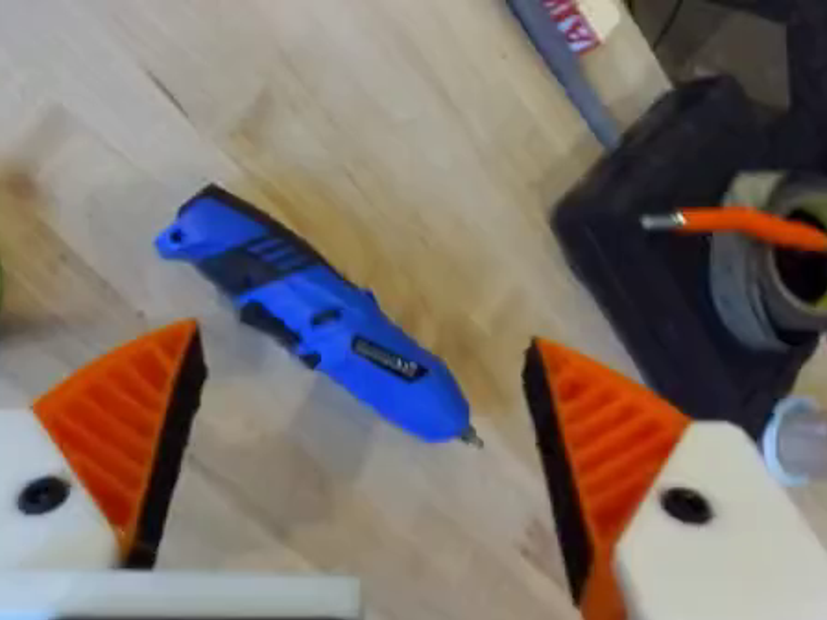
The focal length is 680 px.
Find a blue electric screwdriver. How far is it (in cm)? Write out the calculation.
Pixel: (296, 298)
Opposite edges: (303, 361), (358, 290)
Apparent size = √((358 − 303)² + (361 − 290)²) = 90 px
Real size ≈ 4.8 cm
Depth = focal length × real size / apparent size = 680 × 4.8 / 90 = 36.3 cm
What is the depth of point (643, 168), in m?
0.432
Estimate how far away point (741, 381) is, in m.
0.477
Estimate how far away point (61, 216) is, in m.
0.321
